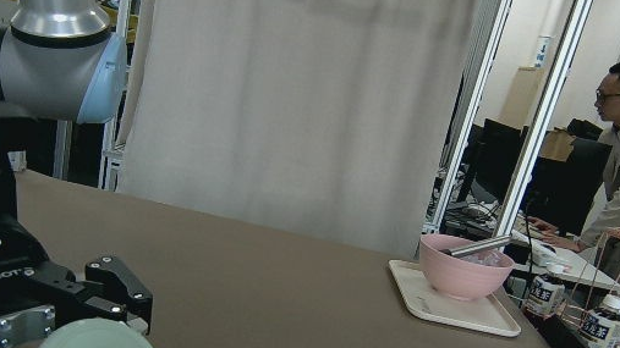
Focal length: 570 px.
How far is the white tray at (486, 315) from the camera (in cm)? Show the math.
Real size ≈ 25.6 cm
Opposite edges: (397, 282), (519, 331)
Apparent size = √((519 − 397)² + (331 − 282)²) = 131 px
Distance from the camera = focal length × real size / apparent size = 570 × 25.6 / 131 = 111.4 cm
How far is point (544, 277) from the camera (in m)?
1.192
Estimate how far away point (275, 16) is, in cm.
181.7
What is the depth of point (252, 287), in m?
1.000
